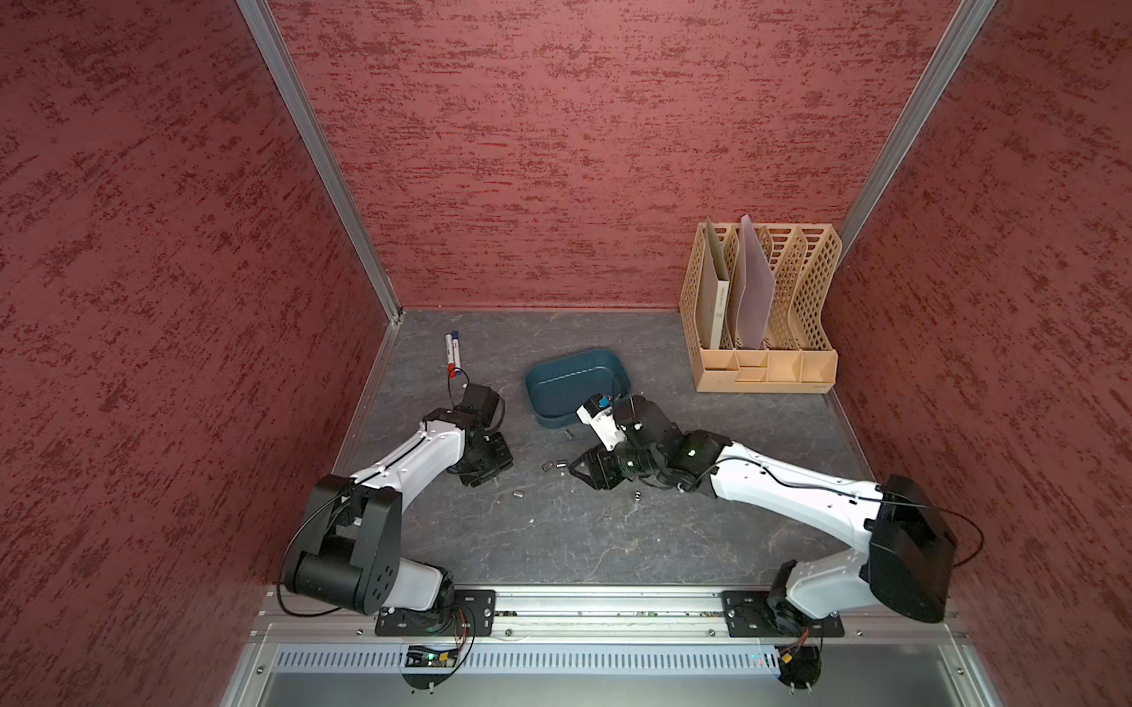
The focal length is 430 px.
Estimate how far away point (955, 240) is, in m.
0.768
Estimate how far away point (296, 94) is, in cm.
80.2
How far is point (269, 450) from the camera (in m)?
0.772
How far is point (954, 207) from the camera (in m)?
0.772
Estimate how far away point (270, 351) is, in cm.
77.4
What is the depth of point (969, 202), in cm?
74.3
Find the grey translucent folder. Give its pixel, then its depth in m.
(753, 300), 1.050 m
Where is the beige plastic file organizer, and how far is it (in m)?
(800, 357), 1.021 m
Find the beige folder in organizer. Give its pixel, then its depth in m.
(714, 280), 0.880 m
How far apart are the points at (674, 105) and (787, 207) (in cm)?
38.5
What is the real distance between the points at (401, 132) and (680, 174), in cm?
59.8
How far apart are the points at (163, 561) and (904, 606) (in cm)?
91.5
